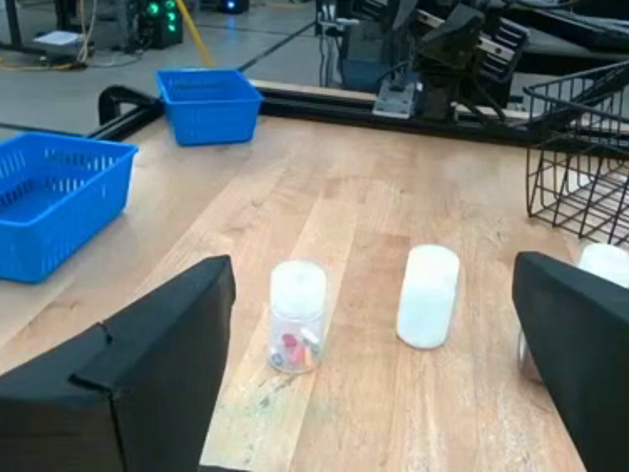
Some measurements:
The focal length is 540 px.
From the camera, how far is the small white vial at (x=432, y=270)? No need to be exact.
~33 centimetres
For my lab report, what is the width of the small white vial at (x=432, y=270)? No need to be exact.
~3 centimetres
